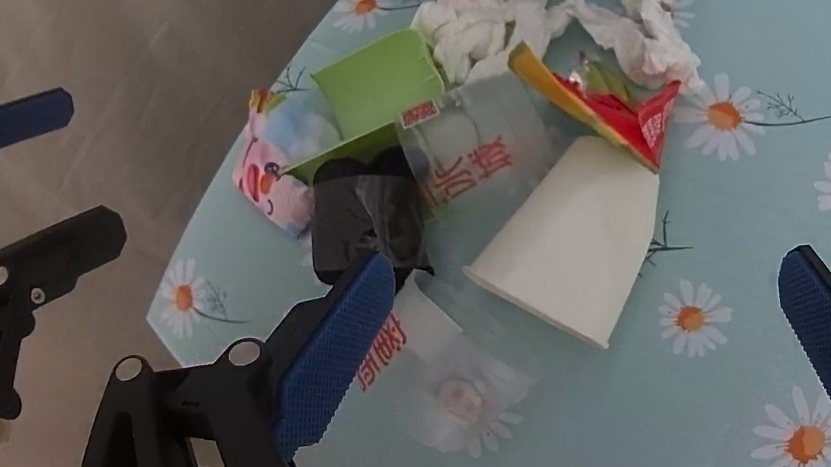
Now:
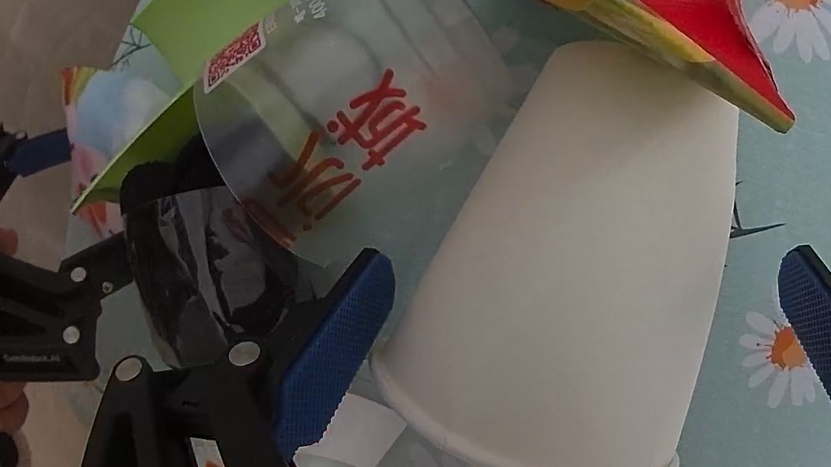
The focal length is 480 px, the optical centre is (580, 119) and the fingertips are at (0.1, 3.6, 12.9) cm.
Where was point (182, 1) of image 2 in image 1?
[353, 70]
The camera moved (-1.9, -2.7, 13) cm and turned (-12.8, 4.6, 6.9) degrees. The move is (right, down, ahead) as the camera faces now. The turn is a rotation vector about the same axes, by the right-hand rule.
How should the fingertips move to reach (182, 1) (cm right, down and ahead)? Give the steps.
In image 1: (353, 70)
Lens distortion: too large to triangulate
Depth ≈ 14.5 cm
Right of the camera ≈ -16.8 cm
Down from the camera ≈ -5.0 cm
From the fingertips = (right, down, depth) − fingertips = (-16.8, -5.0, 14.5) − (0.1, 3.6, 12.9) = (-16.9, -8.6, 1.6) cm
Between the fingers? no
